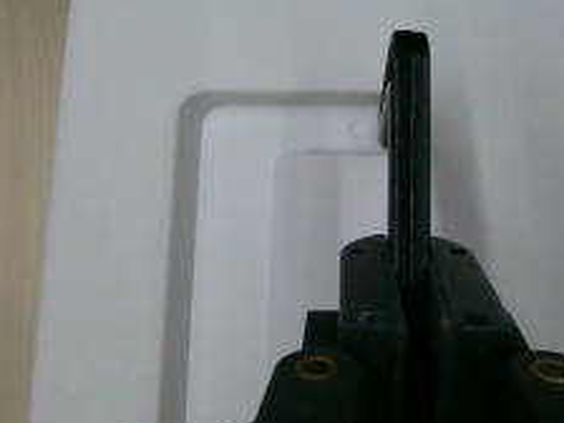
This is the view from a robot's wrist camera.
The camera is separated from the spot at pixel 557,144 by 14 cm.
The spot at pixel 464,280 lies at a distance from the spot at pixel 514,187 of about 7 cm.
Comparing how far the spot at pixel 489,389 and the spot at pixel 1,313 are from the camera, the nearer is the spot at pixel 489,389.
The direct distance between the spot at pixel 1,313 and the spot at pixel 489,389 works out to 31 cm.
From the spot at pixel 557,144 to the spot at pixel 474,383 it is 10 cm.
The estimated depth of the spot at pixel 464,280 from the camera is 8 cm.
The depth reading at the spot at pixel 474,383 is 7 cm.
